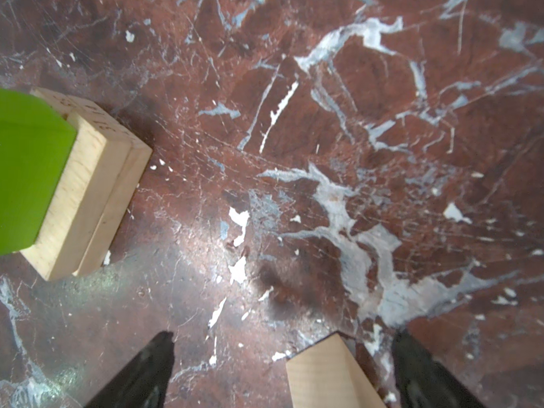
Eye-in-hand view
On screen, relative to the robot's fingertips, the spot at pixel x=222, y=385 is lower.
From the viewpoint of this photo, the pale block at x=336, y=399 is 4 inches away.
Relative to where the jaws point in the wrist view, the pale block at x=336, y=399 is 1 inch down.
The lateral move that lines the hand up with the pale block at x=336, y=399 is 1 inch to the right.
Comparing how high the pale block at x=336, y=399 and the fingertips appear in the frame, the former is lower.
